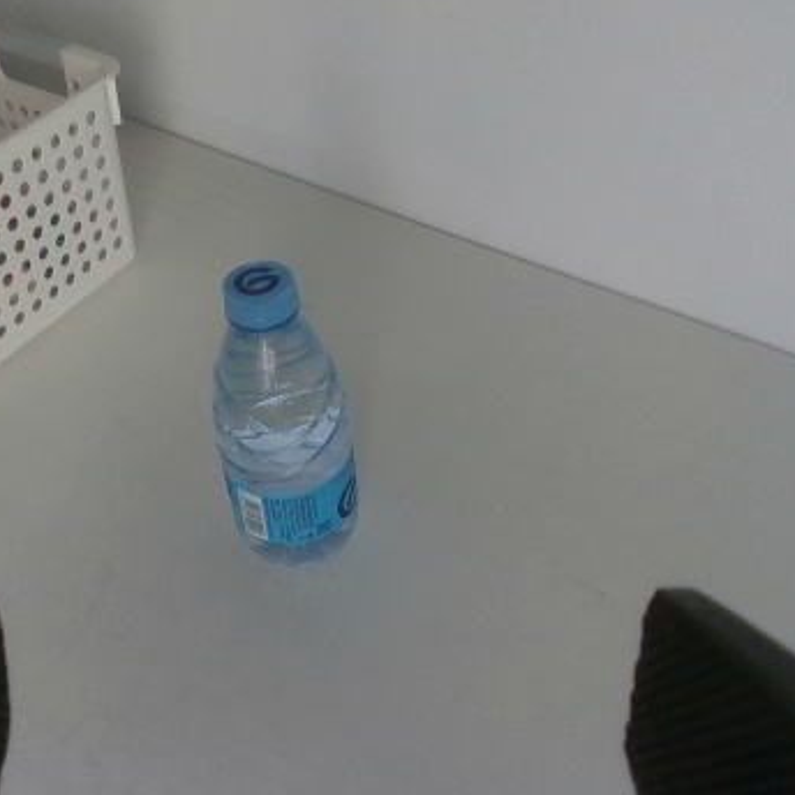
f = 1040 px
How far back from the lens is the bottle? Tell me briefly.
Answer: The camera sees the bottle at a depth of 45.5 cm.
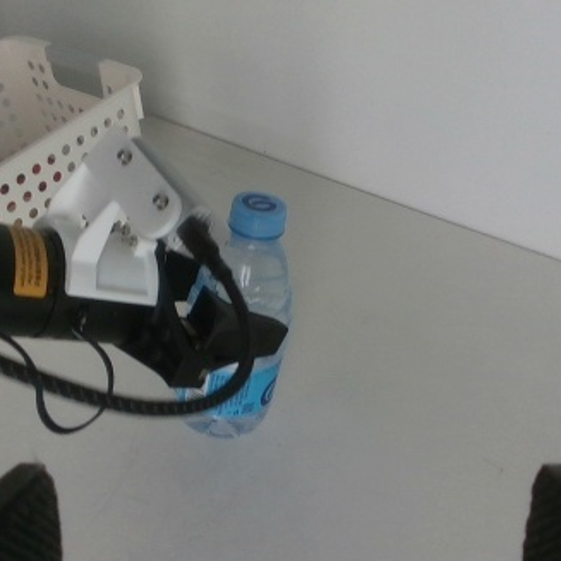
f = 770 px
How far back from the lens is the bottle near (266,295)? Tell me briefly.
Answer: The camera sees the bottle near (266,295) at a depth of 44.4 cm.
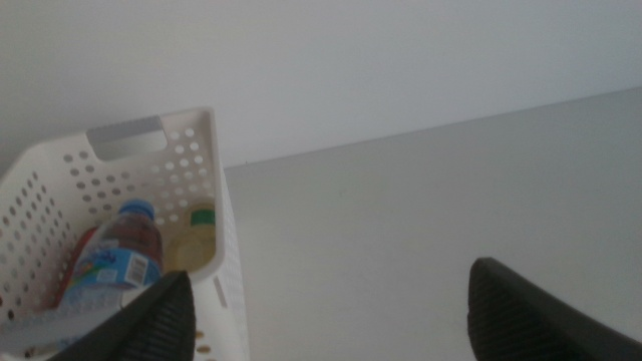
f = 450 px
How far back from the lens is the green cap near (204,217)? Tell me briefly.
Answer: The camera sees the green cap near (204,217) at a depth of 45.4 cm.
